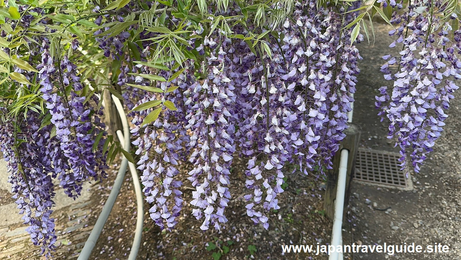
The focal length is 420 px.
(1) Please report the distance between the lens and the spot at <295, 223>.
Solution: around 5.7 ft
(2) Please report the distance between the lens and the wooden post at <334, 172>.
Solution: around 5.1 ft
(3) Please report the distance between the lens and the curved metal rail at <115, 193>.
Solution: around 4.5 ft
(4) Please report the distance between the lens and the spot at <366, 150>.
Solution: around 7.2 ft
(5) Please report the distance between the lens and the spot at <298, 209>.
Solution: around 5.9 ft
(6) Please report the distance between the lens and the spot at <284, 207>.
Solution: around 6.0 ft
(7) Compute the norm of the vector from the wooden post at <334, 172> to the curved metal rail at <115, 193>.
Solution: around 2.6 ft
